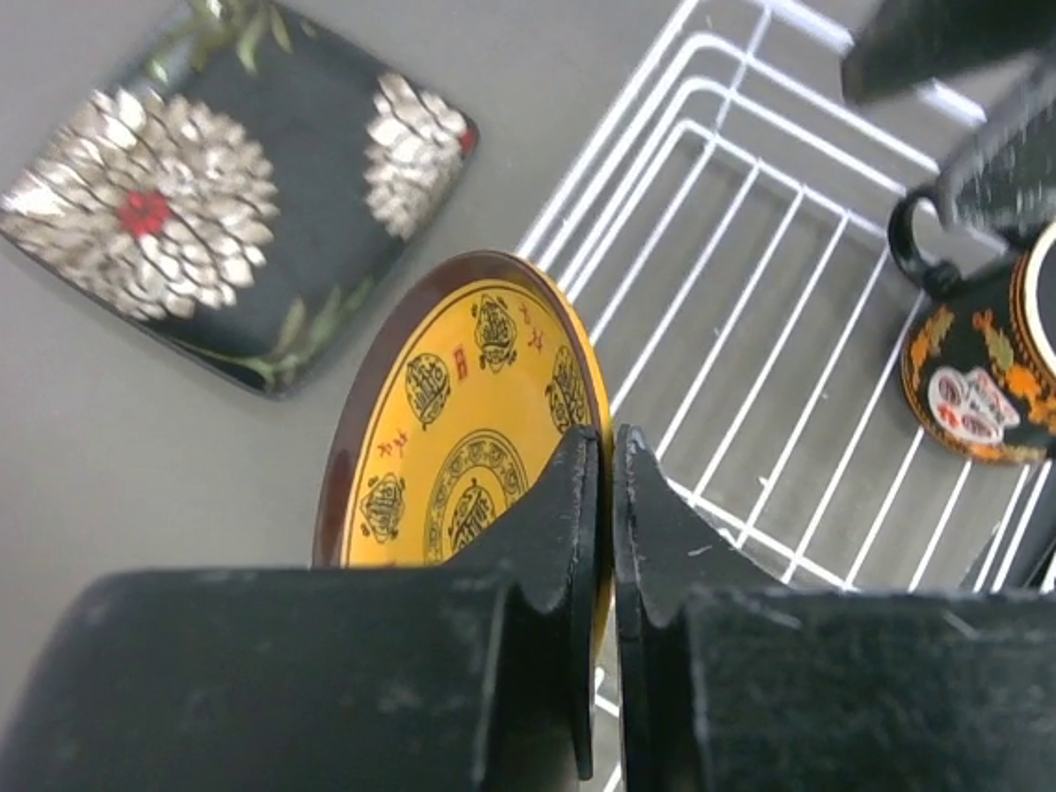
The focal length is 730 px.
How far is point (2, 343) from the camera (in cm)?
38.3
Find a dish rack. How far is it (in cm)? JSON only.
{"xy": [711, 229], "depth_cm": 43.4}
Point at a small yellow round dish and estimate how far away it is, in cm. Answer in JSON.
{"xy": [478, 372], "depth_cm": 21.7}
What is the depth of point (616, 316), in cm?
41.7
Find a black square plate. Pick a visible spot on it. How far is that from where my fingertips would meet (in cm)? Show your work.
Where the fingertips would meet: at (607, 444), depth ≈ 14.9 cm
Black square plate: at (235, 190), depth ≈ 40.6 cm
Forward = object depth - fingertip depth = 40.6 - 14.9 = 25.7 cm
Right of the fingertips ≈ -20.8 cm
Down from the fingertips ≈ -10.9 cm
Total distance = √(forward² + right² + down²) = √(25.7² + (-20.8)² + (-10.9)²) = 34.8 cm
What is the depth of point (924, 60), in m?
0.159
